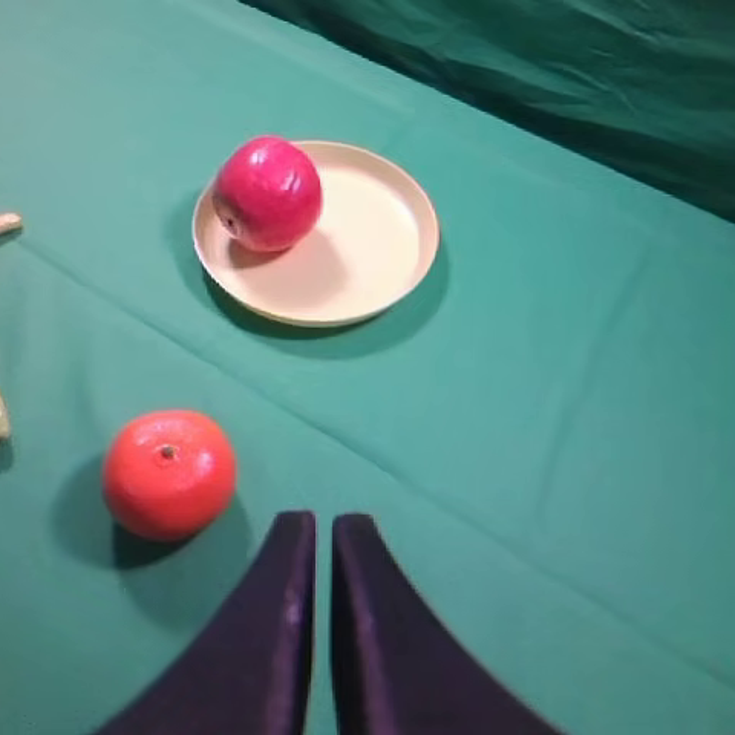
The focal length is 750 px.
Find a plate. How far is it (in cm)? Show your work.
Position in the image: (369, 251)
Edges: (221, 285), (418, 187)
Size in pixels = √((418 - 221)² + (285 - 187)²) = 220 px
Actual size ≈ 17.7 cm
Depth = focal length × actual size / size in pixels = 750 × 17.7 / 220 = 60.3 cm
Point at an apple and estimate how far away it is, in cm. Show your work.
Position in the image: (267, 195)
Edges: (230, 156), (307, 233)
Size in pixels = √((307 - 230)² + (233 - 156)²) = 109 px
Actual size ≈ 7.2 cm
Depth = focal length × actual size / size in pixels = 750 × 7.2 / 109 = 49.5 cm
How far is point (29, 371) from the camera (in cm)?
50.5
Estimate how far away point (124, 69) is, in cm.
69.0
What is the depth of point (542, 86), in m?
0.673
